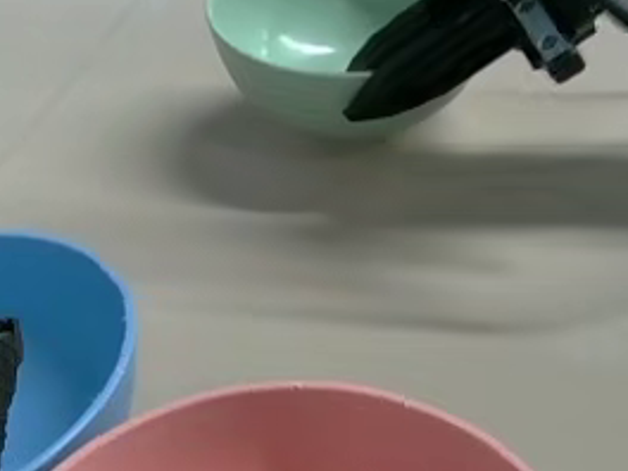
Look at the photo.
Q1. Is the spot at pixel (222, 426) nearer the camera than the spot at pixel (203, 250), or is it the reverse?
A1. spot at pixel (222, 426)

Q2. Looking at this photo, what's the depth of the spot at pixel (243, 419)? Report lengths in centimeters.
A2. 24.5

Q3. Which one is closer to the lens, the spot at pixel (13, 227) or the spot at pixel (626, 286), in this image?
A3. spot at pixel (626, 286)

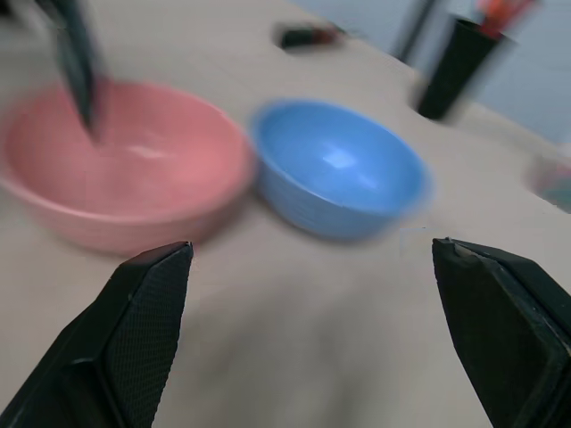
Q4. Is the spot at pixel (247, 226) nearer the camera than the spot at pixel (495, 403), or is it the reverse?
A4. spot at pixel (495, 403)

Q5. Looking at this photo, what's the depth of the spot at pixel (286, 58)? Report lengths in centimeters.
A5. 52.1

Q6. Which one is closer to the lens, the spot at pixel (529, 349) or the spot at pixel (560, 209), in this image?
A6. spot at pixel (529, 349)

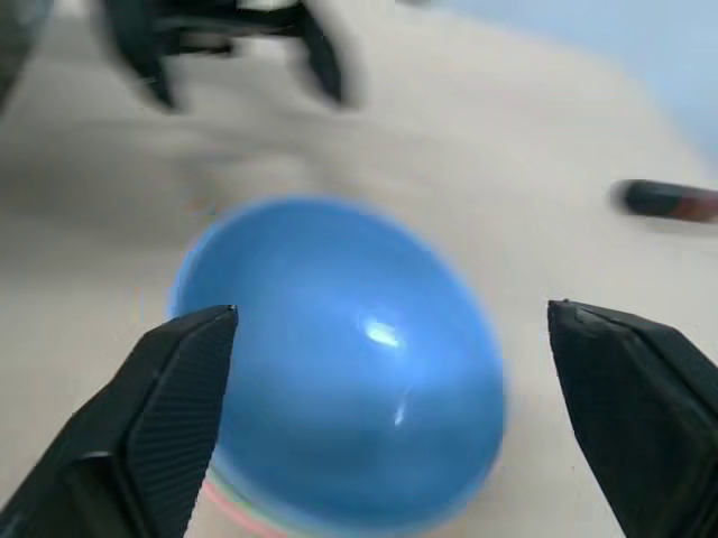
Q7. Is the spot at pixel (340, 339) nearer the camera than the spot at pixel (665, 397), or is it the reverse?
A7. spot at pixel (665, 397)

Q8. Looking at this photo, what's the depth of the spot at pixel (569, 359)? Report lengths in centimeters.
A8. 8.8

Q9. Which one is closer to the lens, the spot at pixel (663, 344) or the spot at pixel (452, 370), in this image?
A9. spot at pixel (663, 344)

